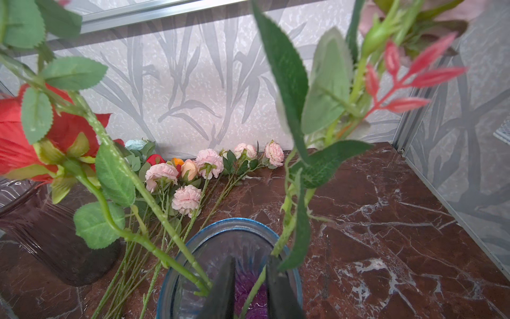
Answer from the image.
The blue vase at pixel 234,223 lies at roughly 163 mm from the camera.
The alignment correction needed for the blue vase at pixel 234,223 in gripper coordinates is 11 mm left and 34 mm down.
